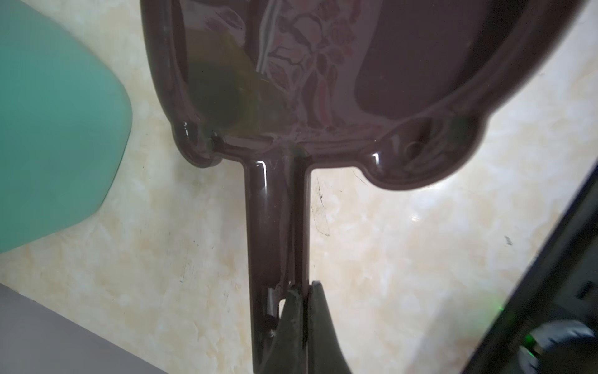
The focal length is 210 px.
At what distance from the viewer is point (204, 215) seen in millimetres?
224

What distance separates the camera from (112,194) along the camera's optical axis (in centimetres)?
24.1

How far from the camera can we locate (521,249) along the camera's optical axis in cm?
17.5

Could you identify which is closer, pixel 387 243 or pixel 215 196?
pixel 387 243

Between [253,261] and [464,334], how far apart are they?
9.12 inches

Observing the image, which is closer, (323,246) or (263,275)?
(263,275)

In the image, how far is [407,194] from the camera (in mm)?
182

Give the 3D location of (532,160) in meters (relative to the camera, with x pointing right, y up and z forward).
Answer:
(0.180, 0.014, 0.162)

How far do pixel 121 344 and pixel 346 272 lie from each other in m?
0.330

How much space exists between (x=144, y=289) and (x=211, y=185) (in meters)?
0.167

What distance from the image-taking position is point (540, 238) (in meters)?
0.170

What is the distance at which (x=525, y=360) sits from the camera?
0.523ft

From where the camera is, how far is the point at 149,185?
230 mm

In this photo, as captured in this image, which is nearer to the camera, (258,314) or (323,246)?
(258,314)

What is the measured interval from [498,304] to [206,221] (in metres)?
0.288

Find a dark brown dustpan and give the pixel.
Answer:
(404,64)

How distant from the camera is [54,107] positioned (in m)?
0.154

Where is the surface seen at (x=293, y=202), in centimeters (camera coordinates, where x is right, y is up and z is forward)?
(-0.3, -0.8, 8.2)
